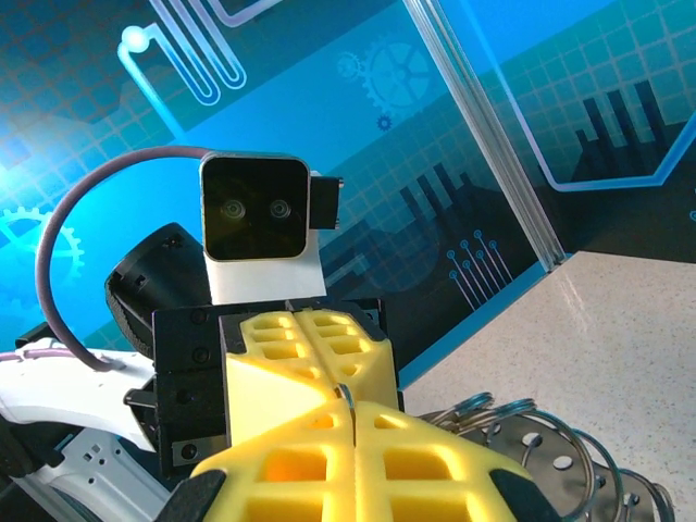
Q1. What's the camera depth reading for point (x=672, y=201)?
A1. Around 619 mm

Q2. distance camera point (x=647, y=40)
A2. Around 524 mm

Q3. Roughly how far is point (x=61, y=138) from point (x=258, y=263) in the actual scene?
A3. Around 681 mm

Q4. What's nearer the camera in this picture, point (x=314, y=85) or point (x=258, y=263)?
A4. Point (x=258, y=263)

